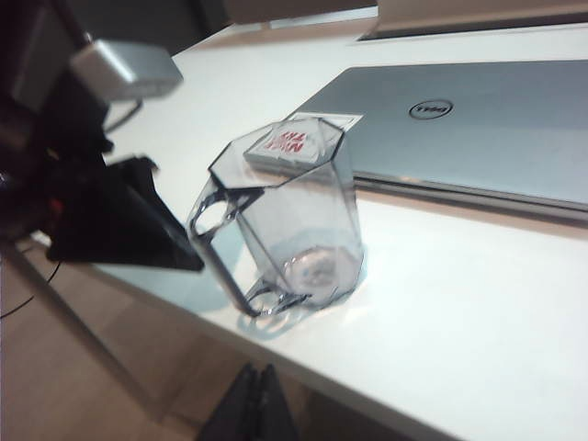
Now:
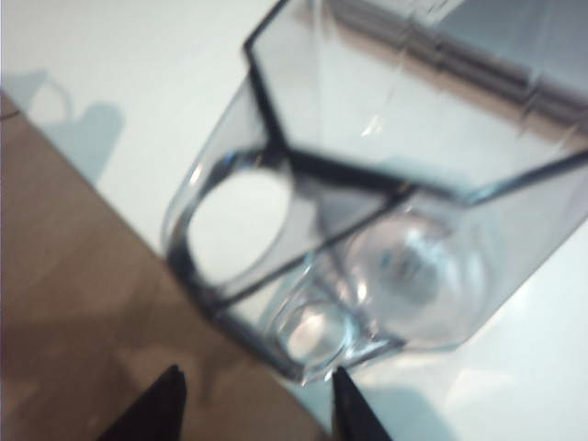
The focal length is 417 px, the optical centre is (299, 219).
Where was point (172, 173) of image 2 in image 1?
hidden
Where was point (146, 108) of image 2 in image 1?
hidden
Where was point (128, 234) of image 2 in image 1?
[156, 298]
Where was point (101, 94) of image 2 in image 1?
hidden
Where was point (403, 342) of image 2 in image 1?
[318, 305]
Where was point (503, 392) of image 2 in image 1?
[369, 313]
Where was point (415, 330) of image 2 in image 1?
[324, 299]
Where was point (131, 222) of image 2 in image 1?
[158, 291]
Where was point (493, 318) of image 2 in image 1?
[362, 284]
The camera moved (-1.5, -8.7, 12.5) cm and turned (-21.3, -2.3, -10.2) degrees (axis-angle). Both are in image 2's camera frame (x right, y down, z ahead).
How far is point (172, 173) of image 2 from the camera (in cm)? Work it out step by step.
In image 1: hidden, so can't triangulate
Estimated depth ≈ 21.3 cm
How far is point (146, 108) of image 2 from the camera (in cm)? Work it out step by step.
In image 1: hidden, so can't triangulate
Estimated depth ≈ 24.4 cm
